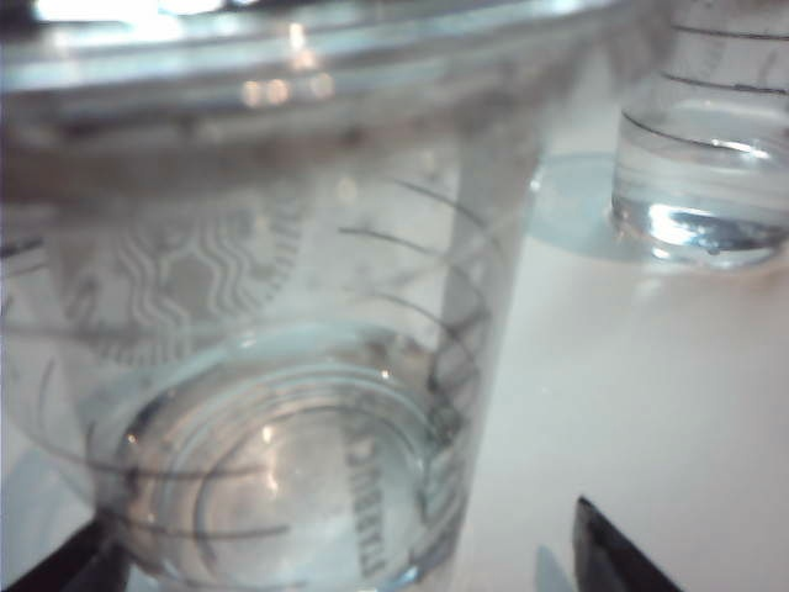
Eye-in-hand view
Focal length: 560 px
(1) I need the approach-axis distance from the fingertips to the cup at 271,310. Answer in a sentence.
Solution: In the gripper's forward direction, the gap from the tips to the cup at 271,310 measures 11.0 cm.
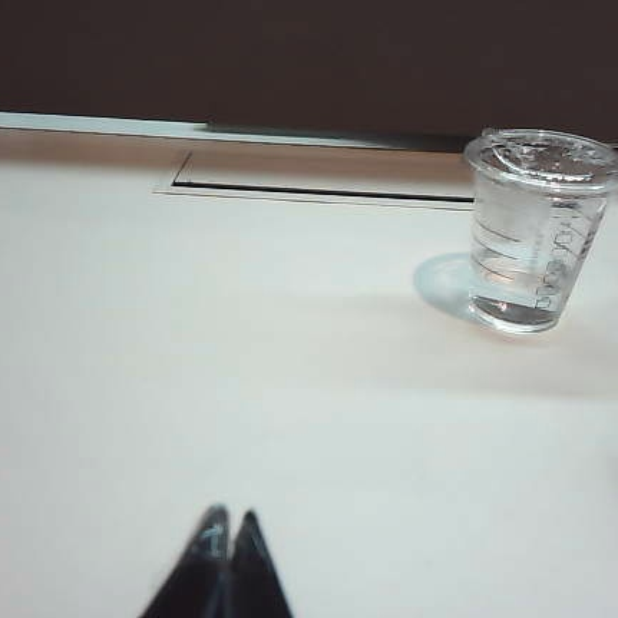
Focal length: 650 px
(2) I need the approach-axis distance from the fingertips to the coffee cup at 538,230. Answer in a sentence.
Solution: In the gripper's forward direction, the gap from the tips to the coffee cup at 538,230 measures 28.8 cm.
